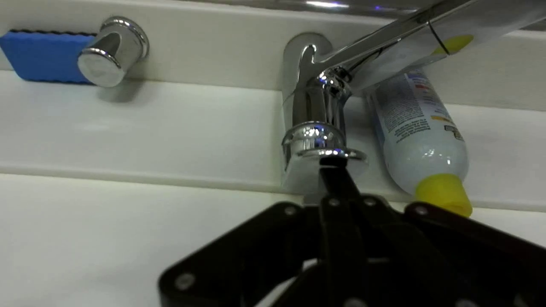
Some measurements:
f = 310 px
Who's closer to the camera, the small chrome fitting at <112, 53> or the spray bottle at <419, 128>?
the spray bottle
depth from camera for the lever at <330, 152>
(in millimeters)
around 221 mm
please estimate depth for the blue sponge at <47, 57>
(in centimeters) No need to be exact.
around 35 cm
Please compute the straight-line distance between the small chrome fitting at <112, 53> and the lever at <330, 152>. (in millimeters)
around 240 mm
